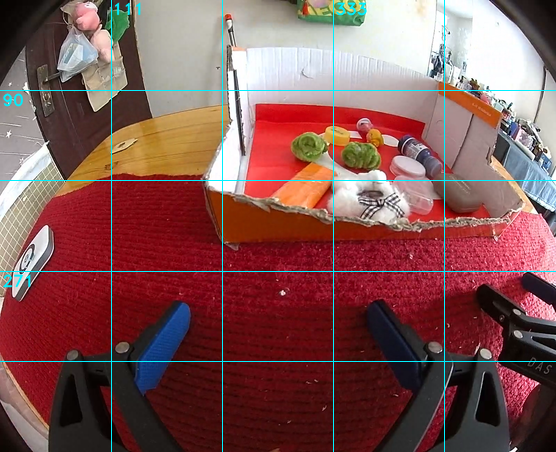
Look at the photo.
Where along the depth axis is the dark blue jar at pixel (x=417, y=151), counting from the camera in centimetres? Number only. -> 18
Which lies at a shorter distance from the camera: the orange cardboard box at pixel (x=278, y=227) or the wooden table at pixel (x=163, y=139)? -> orange cardboard box
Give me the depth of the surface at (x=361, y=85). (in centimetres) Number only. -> 21
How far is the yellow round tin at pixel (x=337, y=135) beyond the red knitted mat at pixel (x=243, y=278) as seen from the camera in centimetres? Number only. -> 9
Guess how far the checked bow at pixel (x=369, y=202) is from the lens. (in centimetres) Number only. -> 12
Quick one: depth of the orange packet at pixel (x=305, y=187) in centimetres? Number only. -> 14
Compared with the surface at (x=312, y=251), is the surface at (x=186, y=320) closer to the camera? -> yes
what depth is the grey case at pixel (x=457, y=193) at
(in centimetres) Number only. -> 14
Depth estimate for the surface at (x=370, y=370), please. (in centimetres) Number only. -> 9
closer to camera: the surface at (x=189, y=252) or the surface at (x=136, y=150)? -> surface at (x=189, y=252)
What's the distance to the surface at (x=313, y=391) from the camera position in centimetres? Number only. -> 8
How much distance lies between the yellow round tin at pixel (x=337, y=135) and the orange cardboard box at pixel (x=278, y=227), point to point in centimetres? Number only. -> 16
